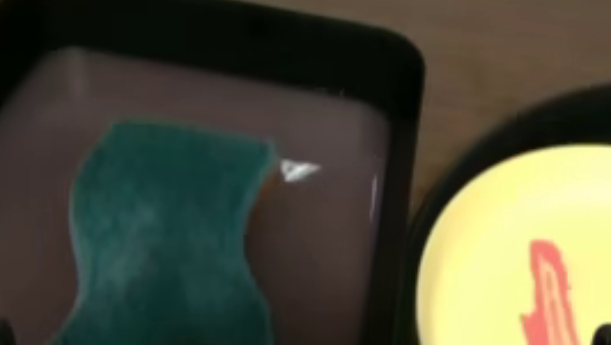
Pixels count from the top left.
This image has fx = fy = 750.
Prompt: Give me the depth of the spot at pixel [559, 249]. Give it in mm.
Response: 295 millimetres

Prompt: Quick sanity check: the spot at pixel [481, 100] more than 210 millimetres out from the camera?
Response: yes

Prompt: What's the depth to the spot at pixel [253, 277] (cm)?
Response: 27.6 centimetres

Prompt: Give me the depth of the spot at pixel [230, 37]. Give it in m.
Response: 0.343 metres

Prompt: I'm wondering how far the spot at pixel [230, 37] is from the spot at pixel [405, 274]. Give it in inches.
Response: 5.7 inches

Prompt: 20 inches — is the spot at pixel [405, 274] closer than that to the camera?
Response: yes

